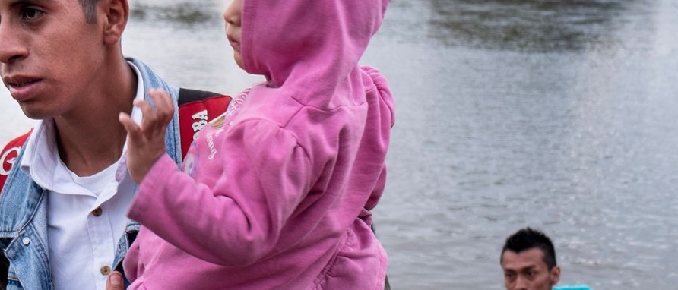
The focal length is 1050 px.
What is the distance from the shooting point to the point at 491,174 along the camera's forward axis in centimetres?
1161

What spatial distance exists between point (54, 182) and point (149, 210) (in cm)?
62

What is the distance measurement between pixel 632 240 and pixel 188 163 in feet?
26.5

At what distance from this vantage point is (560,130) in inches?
561

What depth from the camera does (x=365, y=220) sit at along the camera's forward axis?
1816mm

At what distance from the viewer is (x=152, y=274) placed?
1.61m

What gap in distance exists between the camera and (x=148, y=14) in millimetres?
30802

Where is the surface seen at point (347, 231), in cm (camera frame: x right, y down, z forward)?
(1, 14, 172)

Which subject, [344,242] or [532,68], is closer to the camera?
[344,242]

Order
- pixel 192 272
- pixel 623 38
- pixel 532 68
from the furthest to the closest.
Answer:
pixel 623 38 → pixel 532 68 → pixel 192 272

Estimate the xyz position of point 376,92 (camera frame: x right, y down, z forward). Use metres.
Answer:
(0.06, -0.09, 1.75)

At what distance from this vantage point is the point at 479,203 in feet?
34.1

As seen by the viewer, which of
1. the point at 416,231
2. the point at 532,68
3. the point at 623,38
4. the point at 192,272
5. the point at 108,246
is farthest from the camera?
the point at 623,38

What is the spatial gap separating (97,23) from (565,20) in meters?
29.4

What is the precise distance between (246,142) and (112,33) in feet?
1.94

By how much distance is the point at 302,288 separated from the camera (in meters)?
1.61

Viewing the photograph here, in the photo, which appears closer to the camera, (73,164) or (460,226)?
(73,164)

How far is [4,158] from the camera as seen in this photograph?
1.99 m

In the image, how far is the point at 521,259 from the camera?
153 inches

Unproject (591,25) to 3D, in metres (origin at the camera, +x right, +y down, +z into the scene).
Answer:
(6.86, -3.27, 29.14)

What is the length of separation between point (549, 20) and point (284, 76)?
29393 millimetres

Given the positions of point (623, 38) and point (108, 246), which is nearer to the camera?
point (108, 246)

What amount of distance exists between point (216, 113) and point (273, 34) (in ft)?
1.42
